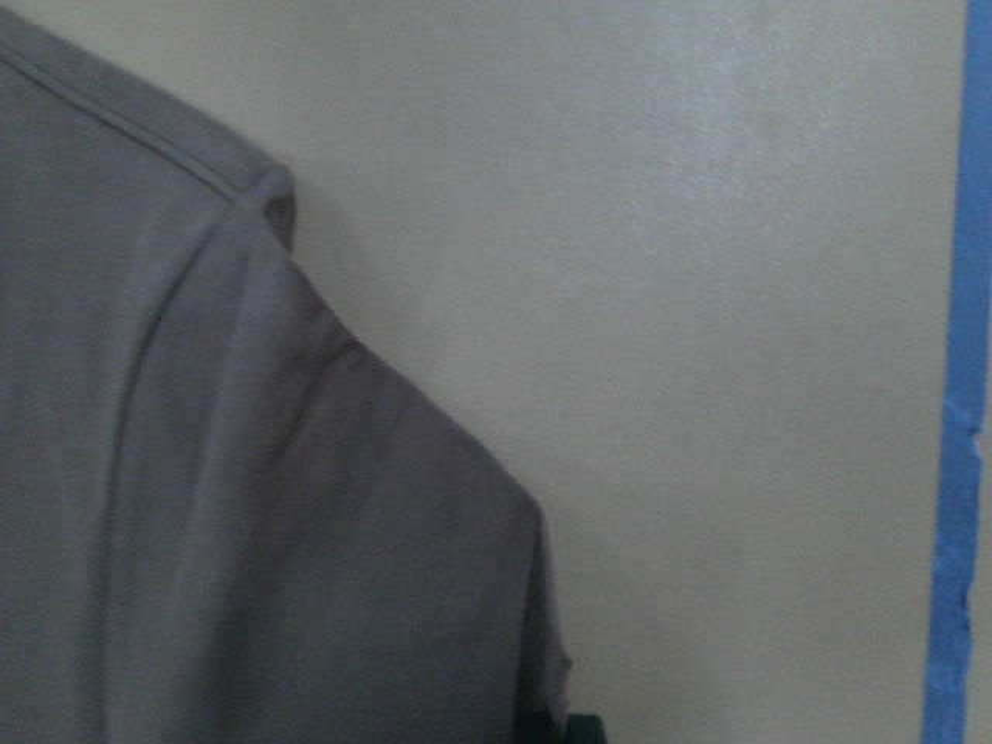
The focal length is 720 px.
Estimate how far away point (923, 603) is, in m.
0.17
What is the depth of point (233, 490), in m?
0.18
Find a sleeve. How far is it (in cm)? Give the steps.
Pixel: (332, 577)
Edge pixels: (118, 473), (506, 473)
Apparent span = 506 − 118 = 388 px
Actual span ≈ 10.3 cm
Distance from the camera = focal length × actual span / apparent span = 720 × 10.3 / 388 = 19.1 cm
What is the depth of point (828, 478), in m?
0.18
